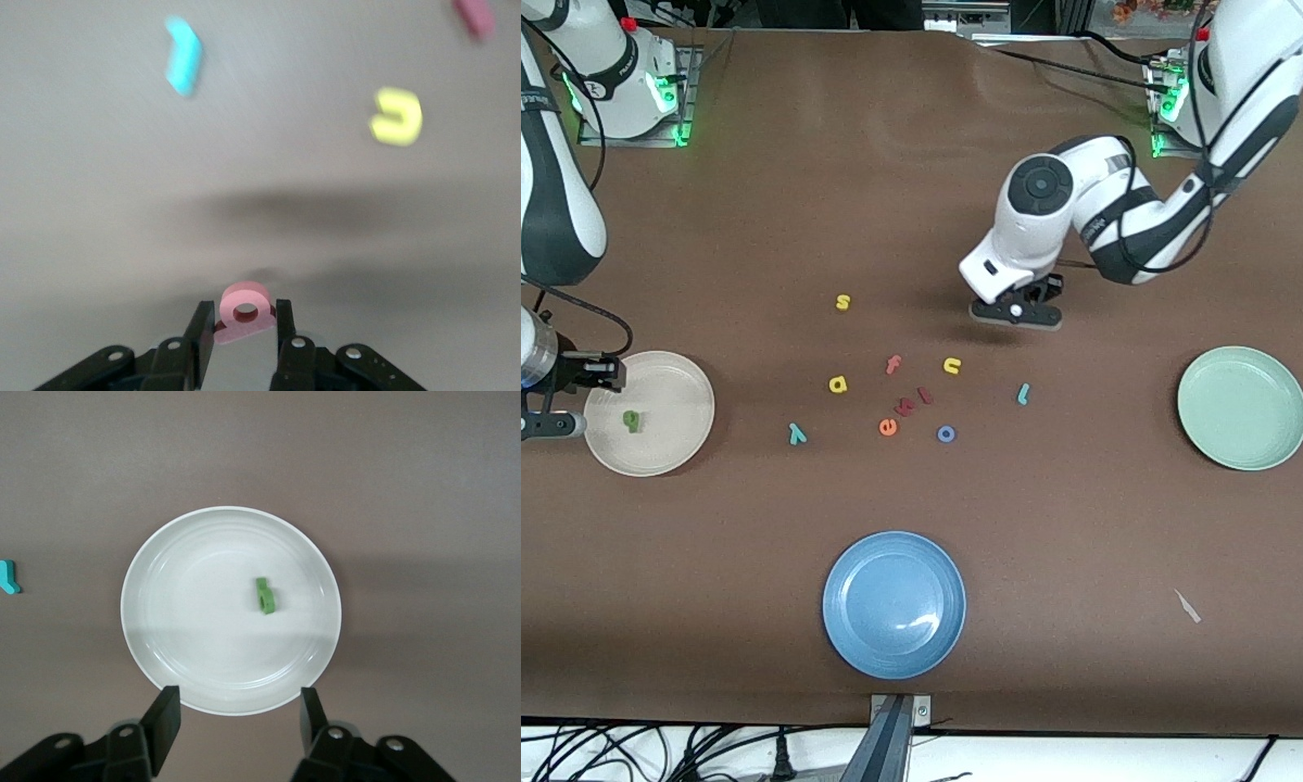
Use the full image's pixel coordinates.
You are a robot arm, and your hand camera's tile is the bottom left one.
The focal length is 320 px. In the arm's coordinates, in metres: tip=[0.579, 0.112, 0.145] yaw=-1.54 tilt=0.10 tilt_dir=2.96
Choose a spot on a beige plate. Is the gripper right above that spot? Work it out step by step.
Beige plate: pixel (196, 603)
Spot straight below the gripper: (253, 617)
Gap right in the picture ≈ -0.054 m
Gap up in the picture ≈ 0.016 m
Picture right, in the arm's axes = (cos(yaw), sin(yaw)) = (cos(-1.54), sin(-1.54)) = (0.031, -1.000)
Picture up, in the arm's axes = (-sin(yaw), cos(yaw)) = (1.000, 0.031)
Move = gap right · picture right + gap up · picture up = -0.054 · (0.031, -1.000) + 0.016 · (1.000, 0.031) = (0.014, 0.054) m
Target = tip + move = (0.579, 0.112) + (0.014, 0.054) = (0.593, 0.166) m
Length of the move = √(0.014² + 0.054²) = 0.056 m
Lined up (within 0.02 m)? 0.056 ≥ 0.02, so no
